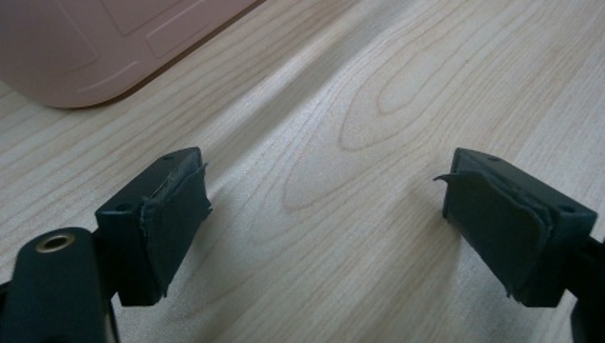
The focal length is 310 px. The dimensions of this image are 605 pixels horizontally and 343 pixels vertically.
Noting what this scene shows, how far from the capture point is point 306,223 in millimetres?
101

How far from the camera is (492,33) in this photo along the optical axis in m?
0.137

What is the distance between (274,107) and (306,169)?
2.8 centimetres

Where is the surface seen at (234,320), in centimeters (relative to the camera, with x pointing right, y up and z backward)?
(-2.0, -4.3, -8.9)

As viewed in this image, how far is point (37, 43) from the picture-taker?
9.3 cm

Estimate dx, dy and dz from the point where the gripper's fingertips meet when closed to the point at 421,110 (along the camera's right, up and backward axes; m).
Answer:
(0.036, 0.026, -0.008)

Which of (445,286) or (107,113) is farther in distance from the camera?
(107,113)

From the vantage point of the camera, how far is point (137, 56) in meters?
0.115

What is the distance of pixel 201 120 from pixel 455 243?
0.098 metres

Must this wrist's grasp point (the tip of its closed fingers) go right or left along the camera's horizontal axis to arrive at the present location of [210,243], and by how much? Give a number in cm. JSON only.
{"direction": "left", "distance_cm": 3.9}

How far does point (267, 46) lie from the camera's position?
132 mm

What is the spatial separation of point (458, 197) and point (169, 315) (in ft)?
0.292

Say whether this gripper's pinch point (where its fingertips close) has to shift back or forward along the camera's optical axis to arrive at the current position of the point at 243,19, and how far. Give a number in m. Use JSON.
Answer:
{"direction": "forward", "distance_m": 0.027}

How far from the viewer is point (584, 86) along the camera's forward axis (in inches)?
4.95

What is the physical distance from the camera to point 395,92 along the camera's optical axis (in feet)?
0.404

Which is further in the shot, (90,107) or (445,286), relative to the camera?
(90,107)

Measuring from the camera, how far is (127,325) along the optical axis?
87 millimetres

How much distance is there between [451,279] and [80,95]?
0.465 ft

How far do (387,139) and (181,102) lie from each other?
0.080 m

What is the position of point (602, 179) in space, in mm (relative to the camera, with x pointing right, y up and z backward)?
(106, -3, -109)

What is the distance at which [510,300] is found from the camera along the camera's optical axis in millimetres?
86

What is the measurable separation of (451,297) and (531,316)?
0.78 inches

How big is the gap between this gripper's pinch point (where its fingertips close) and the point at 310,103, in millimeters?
30

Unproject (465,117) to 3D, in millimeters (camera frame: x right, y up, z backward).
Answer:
(63, 21, -118)
